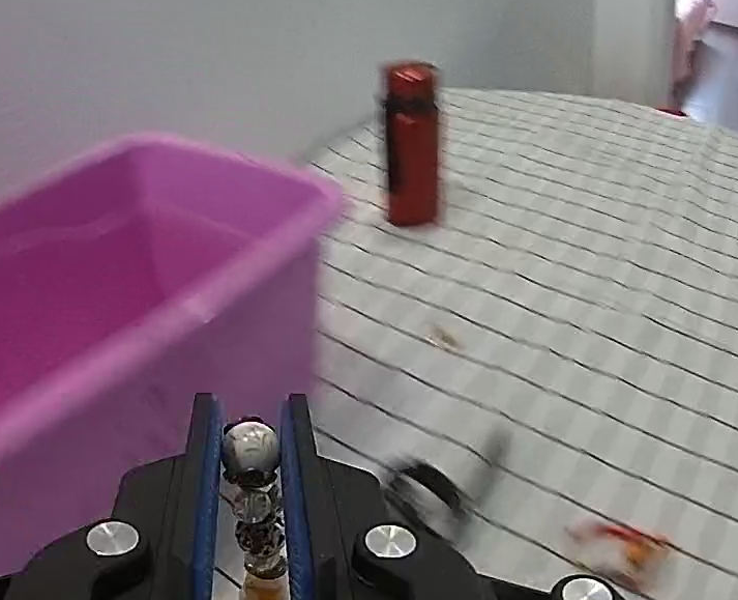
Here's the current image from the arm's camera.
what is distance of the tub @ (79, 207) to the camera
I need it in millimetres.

500 millimetres

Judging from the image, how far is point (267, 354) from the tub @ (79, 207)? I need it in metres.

0.225 metres

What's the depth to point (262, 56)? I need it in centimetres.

76.3 centimetres

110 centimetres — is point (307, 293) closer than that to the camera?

Yes

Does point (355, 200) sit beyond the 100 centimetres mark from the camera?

No

